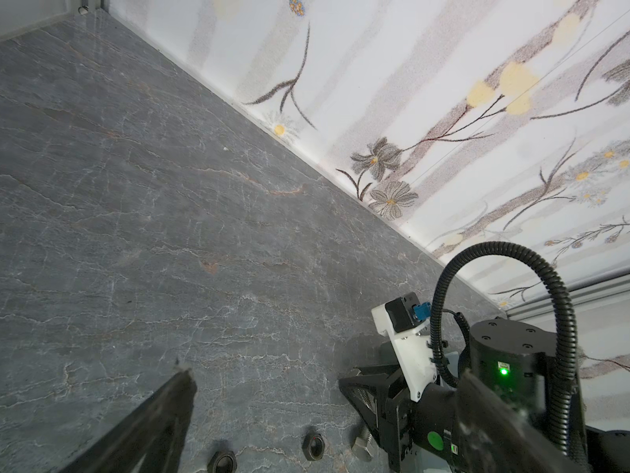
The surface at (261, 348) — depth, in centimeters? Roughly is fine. That's 30 cm.
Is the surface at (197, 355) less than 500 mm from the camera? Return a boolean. true
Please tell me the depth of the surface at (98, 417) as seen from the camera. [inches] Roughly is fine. The depth is 8 in.
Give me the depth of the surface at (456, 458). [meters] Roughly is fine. Approximately 0.22 m.
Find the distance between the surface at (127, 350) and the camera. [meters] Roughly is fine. The surface at (127, 350) sits about 0.23 m away.
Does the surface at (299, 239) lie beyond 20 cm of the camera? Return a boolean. true
